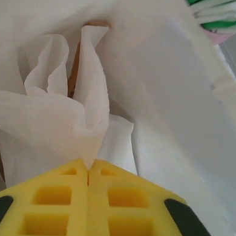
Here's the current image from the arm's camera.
**On which side, left or right, of the fingers is the paper bag near <187, 108>?**
right

**To point my fingers straight at the paper bag near <187, 108>, up or down in my image?**
up

**What's the camera's distance to the paper bag near <187, 108>, in centimeters?**
11.9

